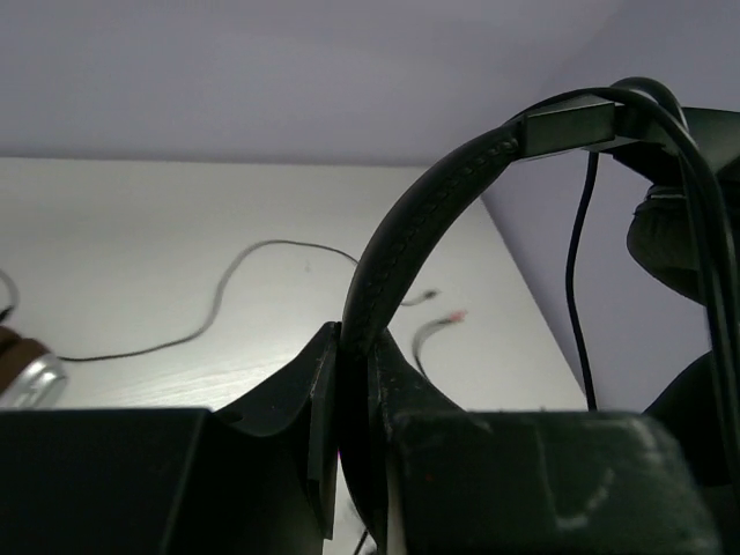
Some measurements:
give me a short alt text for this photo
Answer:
black stitched headband over a white table
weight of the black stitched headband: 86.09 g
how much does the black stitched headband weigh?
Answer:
86.09 g
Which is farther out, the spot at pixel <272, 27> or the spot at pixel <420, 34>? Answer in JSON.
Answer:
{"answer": "spot at pixel <420, 34>"}
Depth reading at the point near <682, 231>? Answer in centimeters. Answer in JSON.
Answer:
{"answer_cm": 12.3}
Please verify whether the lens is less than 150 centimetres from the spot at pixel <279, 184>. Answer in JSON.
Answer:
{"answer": true}
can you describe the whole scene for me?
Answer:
a dark gripper at the bottom of the frame is up against a curved black band with stitching, and more black parts and a cord are on the right. behind it is a pale table with thin dark cables lying on it and a brown and silver object at the left edge. the background is a plain greyish-purple wall.
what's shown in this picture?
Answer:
a close view of a black padded, stitched band that looks like part of a headset, in front of a pale table with some thin cables on it.
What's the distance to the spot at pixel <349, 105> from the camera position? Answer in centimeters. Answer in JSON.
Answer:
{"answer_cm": 66.8}
